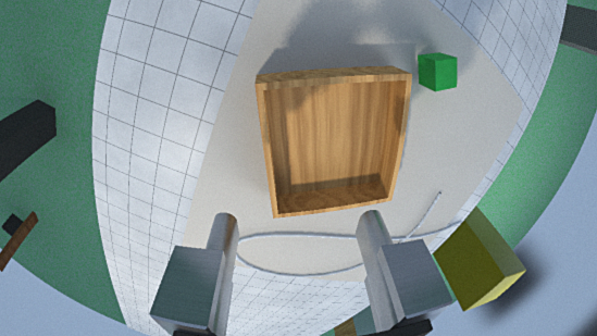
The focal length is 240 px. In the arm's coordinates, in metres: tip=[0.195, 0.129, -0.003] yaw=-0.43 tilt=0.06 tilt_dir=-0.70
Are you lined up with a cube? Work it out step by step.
Cube: pixel (437, 71)
Spot straight below the gripper: (286, 151)
Gap right in the image ≈ 0.114 m
Gap up in the image ≈ 0.076 m
Image right, in the arm's axes = (cos(yaw), sin(yaw)) = (cos(-0.43), sin(-0.43)) = (0.909, -0.417)
Image up, in the arm's axes = (-sin(yaw), cos(yaw)) = (0.417, 0.909)
Move = gap right × image right + gap up × image up = 0.114 × (0.909, -0.417) + 0.076 × (0.417, 0.909) = (0.135, 0.022) m
Goal = tip + move = (0.195, 0.129) + (0.135, 0.022) = (0.330, 0.151) m
Distance to move = √(0.135² + 0.022²) = 0.137 m
Lined up (within 0.02 m)? 0.137 ≥ 0.02, so no
